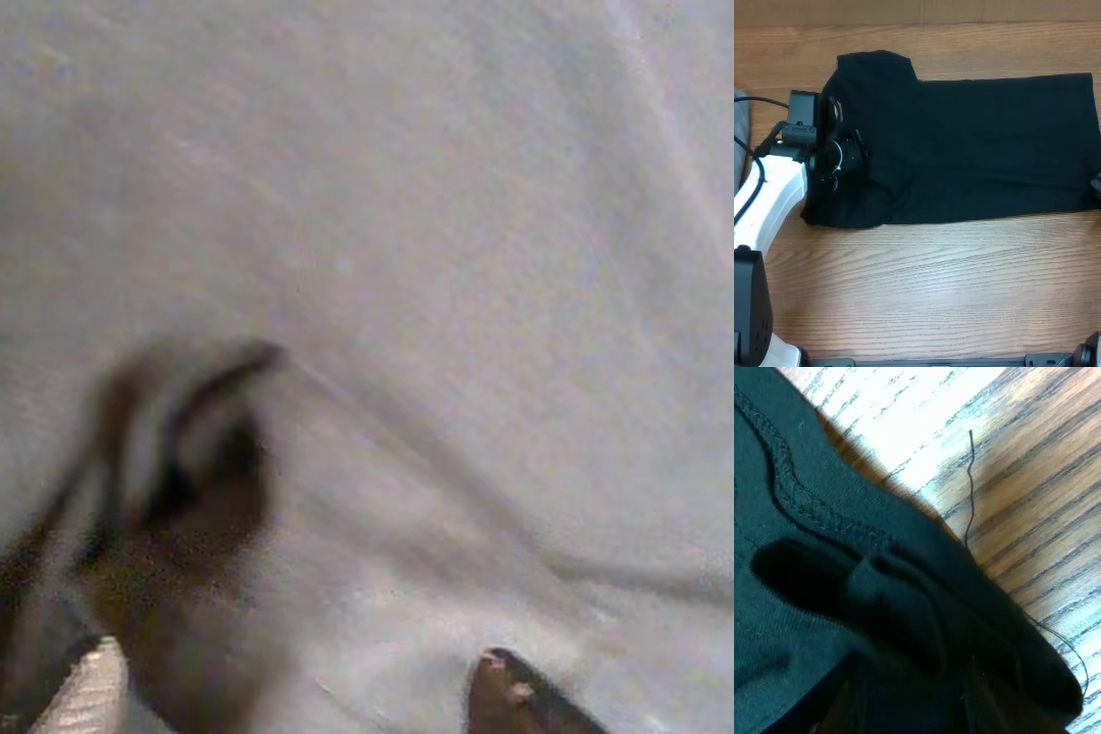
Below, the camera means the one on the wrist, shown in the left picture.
Which way should you move, and how far in each direction, so you point directly at the dark fabric at (x=595, y=300)? [cm] Round it. Count right and up as positive.
=> [+9, +1]
The dark fabric at (x=595, y=300): how far in front of the fingers, along the direction the hand points? [cm] Round it.
=> 14
